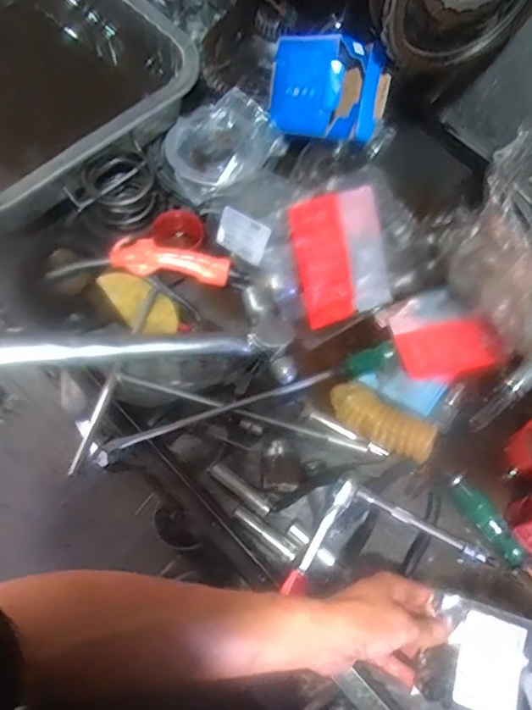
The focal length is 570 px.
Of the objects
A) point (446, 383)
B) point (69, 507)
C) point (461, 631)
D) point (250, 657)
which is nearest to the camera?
point (250, 657)

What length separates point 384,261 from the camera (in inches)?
29.41

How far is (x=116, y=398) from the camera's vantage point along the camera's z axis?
26.33 inches

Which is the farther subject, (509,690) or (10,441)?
(10,441)

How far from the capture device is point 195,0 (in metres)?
0.853

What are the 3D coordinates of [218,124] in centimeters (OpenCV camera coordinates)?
(-6.7, -32.8, 81.2)

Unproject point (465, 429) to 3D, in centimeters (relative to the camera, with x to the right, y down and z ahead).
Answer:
(24.6, 9.1, 70.0)

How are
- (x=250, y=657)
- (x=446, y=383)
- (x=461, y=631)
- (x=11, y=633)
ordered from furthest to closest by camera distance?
(x=446, y=383) → (x=461, y=631) → (x=250, y=657) → (x=11, y=633)

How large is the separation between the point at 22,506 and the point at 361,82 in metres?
1.610

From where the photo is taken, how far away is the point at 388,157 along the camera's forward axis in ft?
2.850

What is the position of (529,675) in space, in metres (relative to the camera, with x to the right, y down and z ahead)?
(0.268, 0.326, 0.578)

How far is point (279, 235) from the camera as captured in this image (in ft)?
2.358

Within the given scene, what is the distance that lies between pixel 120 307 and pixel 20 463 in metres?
1.230

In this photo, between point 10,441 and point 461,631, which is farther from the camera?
point 10,441

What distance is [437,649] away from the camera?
520 millimetres

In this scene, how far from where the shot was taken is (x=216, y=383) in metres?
0.700

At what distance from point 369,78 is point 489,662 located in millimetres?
640

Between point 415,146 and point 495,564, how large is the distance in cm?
61.1

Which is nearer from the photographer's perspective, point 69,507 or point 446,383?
point 446,383

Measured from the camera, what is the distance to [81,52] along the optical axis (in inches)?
56.30

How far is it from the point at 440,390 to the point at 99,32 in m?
1.277

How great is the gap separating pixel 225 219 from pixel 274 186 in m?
0.075

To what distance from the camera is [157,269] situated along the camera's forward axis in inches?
28.17
